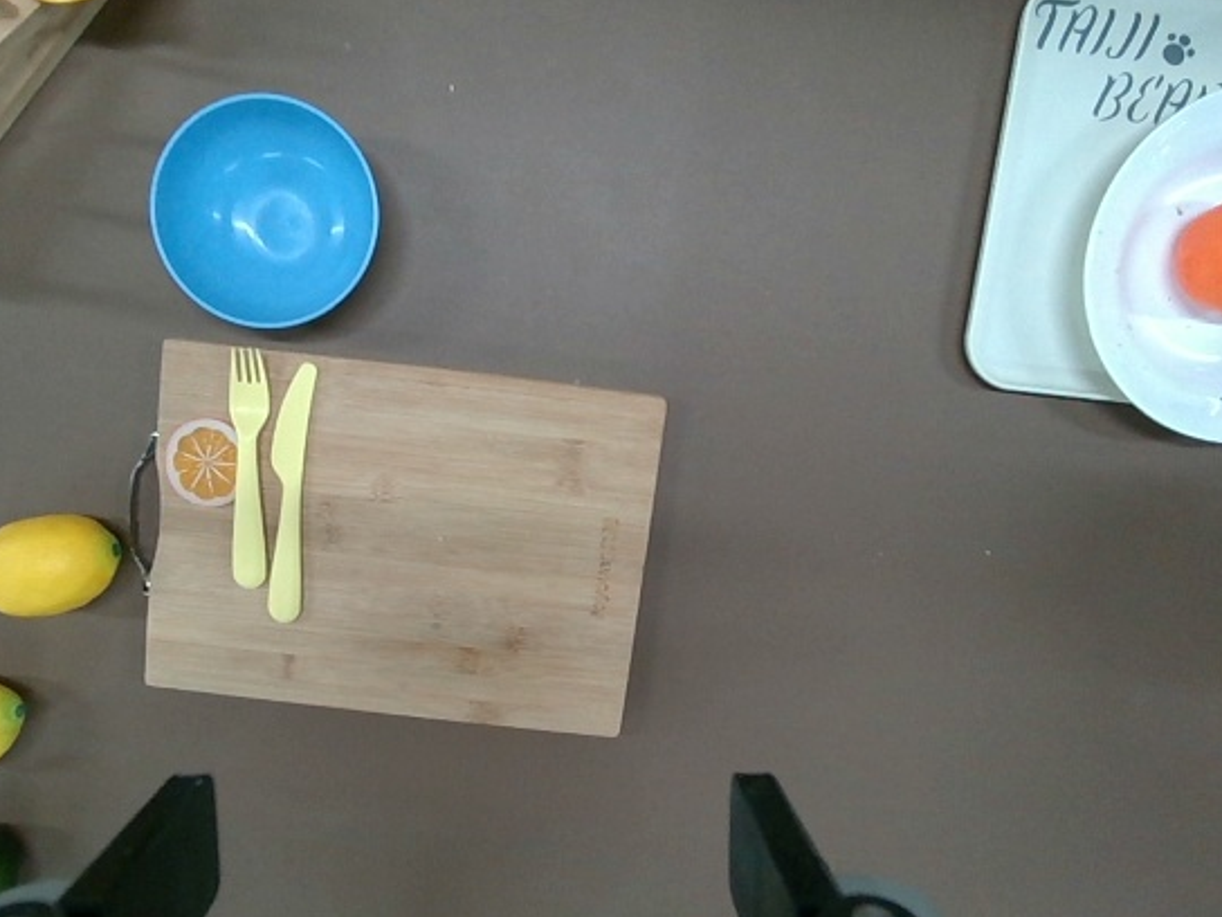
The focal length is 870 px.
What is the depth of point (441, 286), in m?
0.569
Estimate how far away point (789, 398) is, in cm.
58.4
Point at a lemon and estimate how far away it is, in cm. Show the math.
Location: (48, 563)
Edges: (40, 515), (57, 615)
Apparent size = √((57 − 40)² + (615 − 515)²) = 101 px
True size ≈ 6.4 cm
Distance from the camera = focal length × true size ÷ apparent size = 870 × 6.4 ÷ 101 = 55.1 cm
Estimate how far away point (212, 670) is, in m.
0.590
